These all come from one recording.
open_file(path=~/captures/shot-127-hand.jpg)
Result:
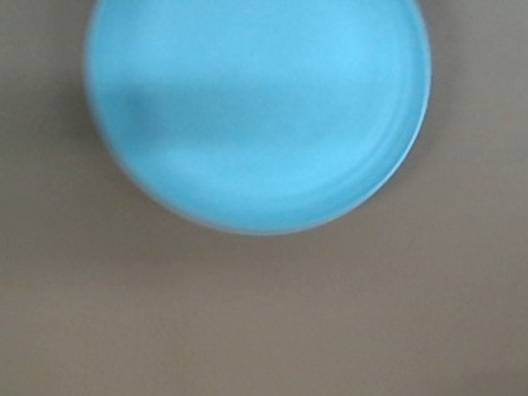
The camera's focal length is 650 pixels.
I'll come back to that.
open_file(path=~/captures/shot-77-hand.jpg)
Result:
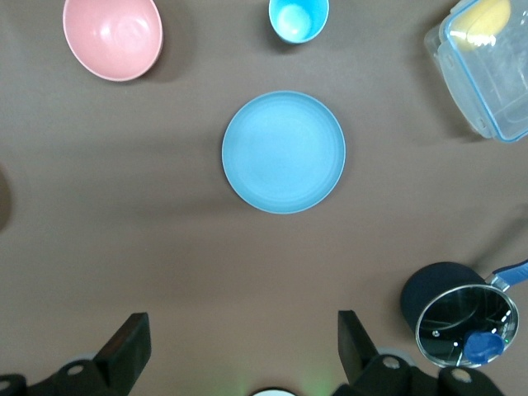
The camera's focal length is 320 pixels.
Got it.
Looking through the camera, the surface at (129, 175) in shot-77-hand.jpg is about 54.7 cm away.
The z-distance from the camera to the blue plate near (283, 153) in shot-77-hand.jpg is 53.0 cm.
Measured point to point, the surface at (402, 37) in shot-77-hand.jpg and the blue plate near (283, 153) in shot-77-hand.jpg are 25.0 cm apart.
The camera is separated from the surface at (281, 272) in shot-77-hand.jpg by 59.9 cm.
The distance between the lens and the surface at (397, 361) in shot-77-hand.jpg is 10.3 cm.
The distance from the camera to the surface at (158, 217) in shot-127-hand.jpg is 45.2 cm.
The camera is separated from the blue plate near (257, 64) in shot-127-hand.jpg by 39.0 cm.
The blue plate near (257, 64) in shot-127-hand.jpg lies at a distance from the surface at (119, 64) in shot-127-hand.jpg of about 8.3 cm.
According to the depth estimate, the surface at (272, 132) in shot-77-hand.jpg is 52.1 cm from the camera.
